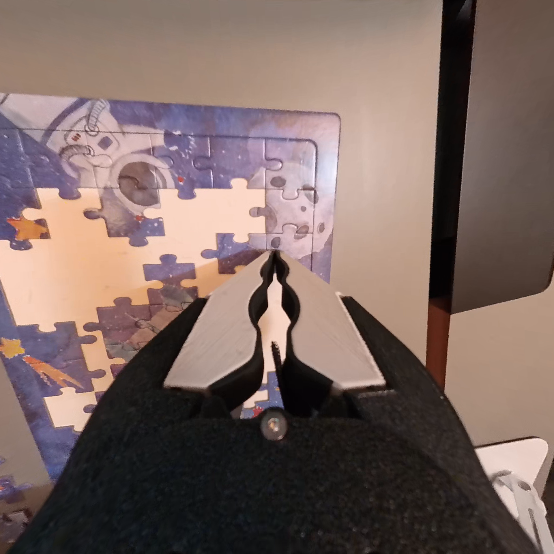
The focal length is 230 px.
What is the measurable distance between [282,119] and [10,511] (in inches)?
13.77

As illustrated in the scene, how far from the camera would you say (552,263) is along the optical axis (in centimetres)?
19.5

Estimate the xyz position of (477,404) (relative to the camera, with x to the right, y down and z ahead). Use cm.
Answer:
(20.1, 12.8, 23.3)

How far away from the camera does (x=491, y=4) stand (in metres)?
0.133

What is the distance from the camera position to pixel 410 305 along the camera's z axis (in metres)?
0.185

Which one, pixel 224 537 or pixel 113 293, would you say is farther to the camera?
pixel 113 293

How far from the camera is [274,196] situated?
145 millimetres

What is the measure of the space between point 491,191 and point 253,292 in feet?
0.625

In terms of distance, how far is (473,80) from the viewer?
14.3 centimetres

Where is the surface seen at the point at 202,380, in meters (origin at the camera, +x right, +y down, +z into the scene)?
(-0.021, 0.029, 0.065)

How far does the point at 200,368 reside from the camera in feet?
0.223

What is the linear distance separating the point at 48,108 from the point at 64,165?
0.085ft

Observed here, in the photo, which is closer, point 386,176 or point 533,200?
point 386,176

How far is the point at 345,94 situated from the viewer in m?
0.135

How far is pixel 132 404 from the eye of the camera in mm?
59

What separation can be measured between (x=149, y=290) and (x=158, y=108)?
4.08 inches

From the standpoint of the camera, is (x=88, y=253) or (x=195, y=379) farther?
(x=88, y=253)
